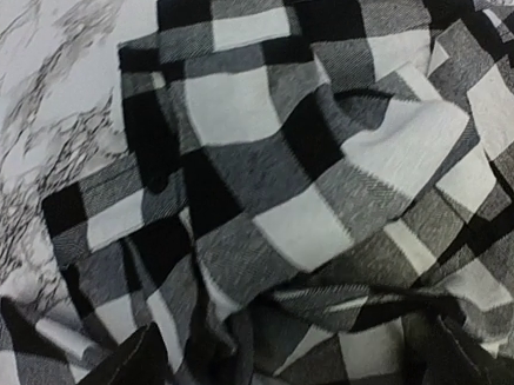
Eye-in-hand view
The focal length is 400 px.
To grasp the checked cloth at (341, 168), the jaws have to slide right.
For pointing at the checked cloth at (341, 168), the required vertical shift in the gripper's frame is up.
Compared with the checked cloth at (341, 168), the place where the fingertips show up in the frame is lower.
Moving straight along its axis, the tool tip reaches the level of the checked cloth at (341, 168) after 6.0 centimeters.
